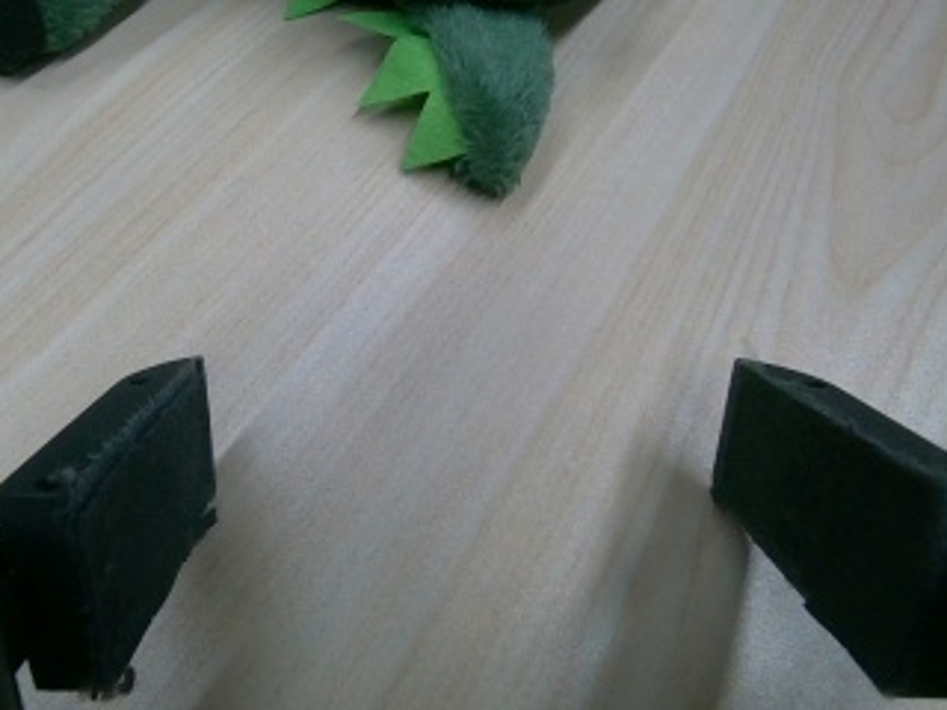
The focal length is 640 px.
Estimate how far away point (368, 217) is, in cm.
13.0
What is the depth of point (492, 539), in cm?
10.1
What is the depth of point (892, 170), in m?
0.14
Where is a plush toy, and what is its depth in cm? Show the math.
Pixel: (466, 66)
Endpoints: (362, 99), (548, 99)
Size in the image = 548 - 362 = 186 px
Actual size ~ 3.9 cm
Distance from the camera = focal length * actual size / size in the image = 640 * 3.9 / 186 = 13.4 cm
